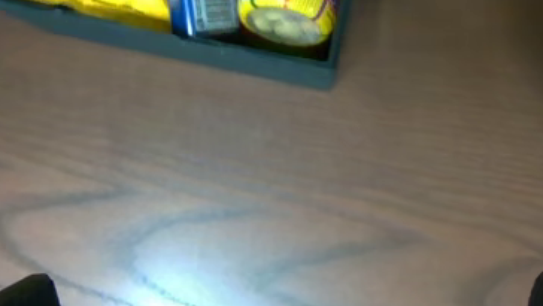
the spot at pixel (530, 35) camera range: 12.4 inches
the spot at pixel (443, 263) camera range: 12.5 inches
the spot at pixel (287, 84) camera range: 12.9 inches
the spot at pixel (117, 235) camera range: 13.2 inches
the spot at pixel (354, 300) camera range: 12.7 inches
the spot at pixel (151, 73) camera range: 13.3 inches
